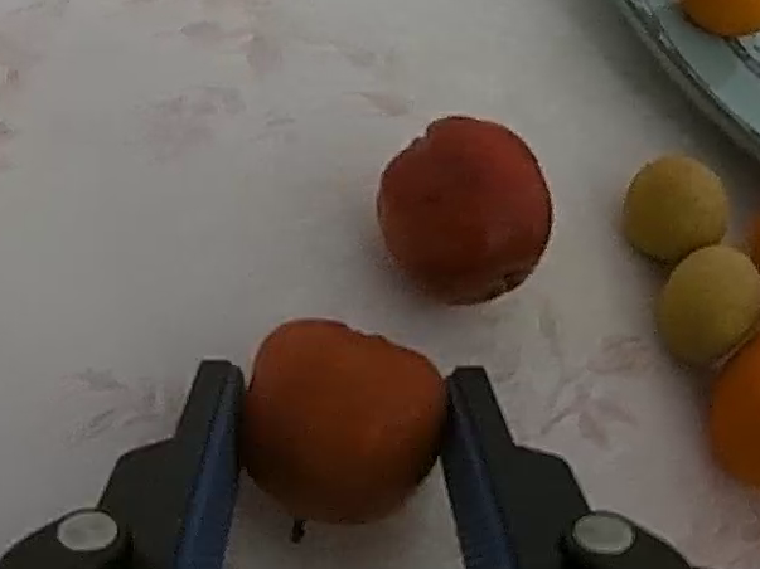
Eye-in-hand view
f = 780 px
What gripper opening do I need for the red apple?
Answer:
0.03 meters.
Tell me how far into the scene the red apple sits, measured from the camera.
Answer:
0.10 meters.
